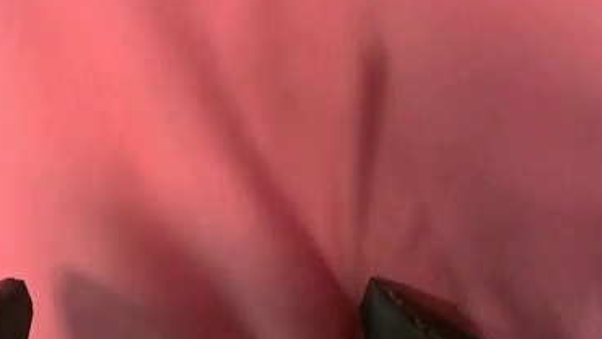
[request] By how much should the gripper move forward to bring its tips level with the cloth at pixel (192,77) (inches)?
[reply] The remaining forward travel before the fingers are even with the cloth at pixel (192,77) is 1.3 inches.
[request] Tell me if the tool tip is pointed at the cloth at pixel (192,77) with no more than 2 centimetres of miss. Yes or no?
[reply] no
